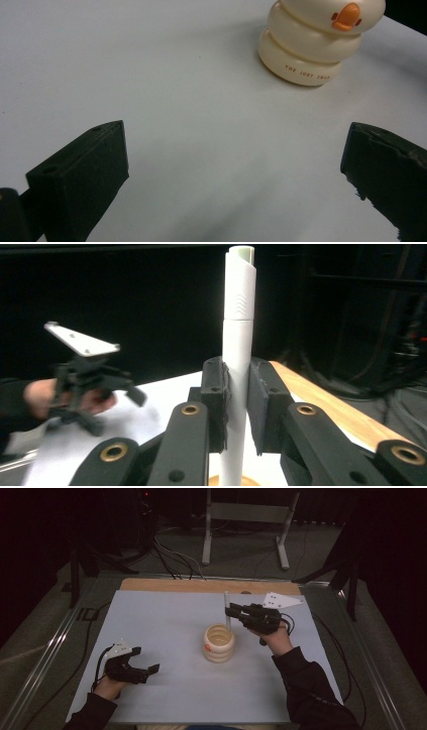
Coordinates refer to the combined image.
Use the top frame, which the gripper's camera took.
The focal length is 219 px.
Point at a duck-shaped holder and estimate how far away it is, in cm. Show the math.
Position in the image: (314, 42)
Endpoints: (258, 43), (359, 43)
Apparent size = 359 - 258 = 101 px
Actual size: about 10.5 cm
Distance from the camera = focal length * actual size / apparent size = 219 * 10.5 / 101 = 22.8 cm
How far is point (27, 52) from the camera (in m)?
0.207
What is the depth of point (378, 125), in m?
0.238
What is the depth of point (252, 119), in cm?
20.8
